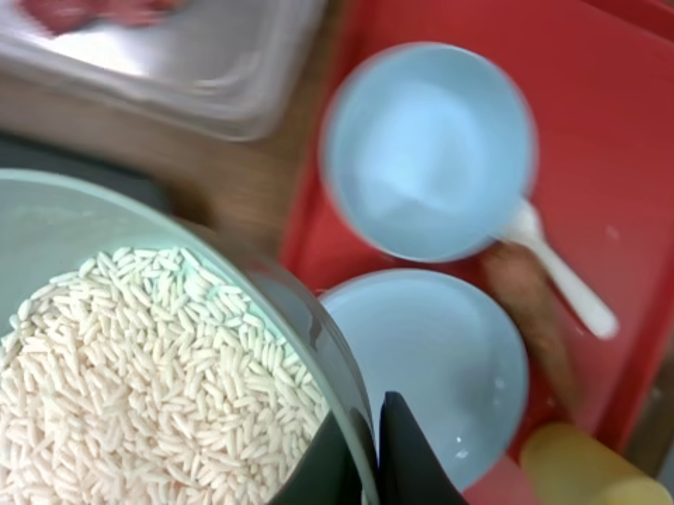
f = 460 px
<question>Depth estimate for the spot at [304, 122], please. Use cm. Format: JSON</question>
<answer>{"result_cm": 28.8}</answer>
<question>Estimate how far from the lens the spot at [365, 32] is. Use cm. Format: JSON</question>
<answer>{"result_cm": 27.8}</answer>
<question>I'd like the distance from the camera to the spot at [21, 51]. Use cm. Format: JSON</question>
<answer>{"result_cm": 26.3}</answer>
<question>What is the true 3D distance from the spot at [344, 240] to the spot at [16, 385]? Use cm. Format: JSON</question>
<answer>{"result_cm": 20.9}</answer>
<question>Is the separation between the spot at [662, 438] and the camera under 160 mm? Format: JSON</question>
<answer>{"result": false}</answer>
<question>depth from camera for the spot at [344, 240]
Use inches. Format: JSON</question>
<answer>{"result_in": 11.9}</answer>
